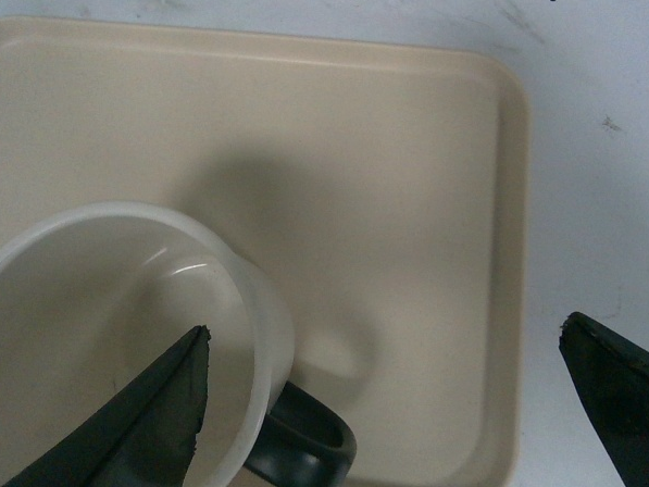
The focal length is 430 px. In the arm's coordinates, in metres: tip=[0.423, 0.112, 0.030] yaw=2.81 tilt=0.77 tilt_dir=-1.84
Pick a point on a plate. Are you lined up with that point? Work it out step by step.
Plate: at (419, 184)
Spot straight below the gripper: (361, 334)
Error right in the picture: about 0.029 m
Error up in the picture: about 0.073 m
Picture right, in the arm's axes = (cos(yaw), sin(yaw)) = (cos(2.81), sin(2.81)) = (-0.946, 0.326)
Picture up, in the arm's axes = (-sin(yaw), cos(yaw)) = (-0.326, -0.946)
Move = error right * picture right + error up * picture up = 0.029 * (-0.946, 0.326) + 0.073 * (-0.326, -0.946) = (-0.051, -0.060) m
New position = tip + move = (0.423, 0.112) + (-0.051, -0.060) = (0.372, 0.052) m
Length of the move = sqrt((-0.051)^2 + (-0.060)^2) = 0.079 m
Lined up (within 0.02 m)? 0.079 >= 0.02, so no
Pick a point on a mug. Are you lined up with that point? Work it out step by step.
Mug: at (104, 325)
Spot straight below the gripper: (361, 334)
Error right in the picture: about -0.111 m
Error up in the picture: about 0.001 m
Picture right, in the arm's axes = (cos(yaw), sin(yaw)) = (cos(2.81), sin(2.81)) = (-0.946, 0.326)
Picture up, in the arm's axes = (-sin(yaw), cos(yaw)) = (-0.326, -0.946)
Move = error right * picture right + error up * picture up = -0.111 * (-0.946, 0.326) + 0.001 * (-0.326, -0.946) = (0.105, -0.037) m
New position = tip + move = (0.423, 0.112) + (0.105, -0.037) = (0.528, 0.075) m
Length of the move = sqrt(0.105^2 + (-0.037)^2) = 0.111 m
Lined up (within 0.02 m)? 0.111 >= 0.02, so no
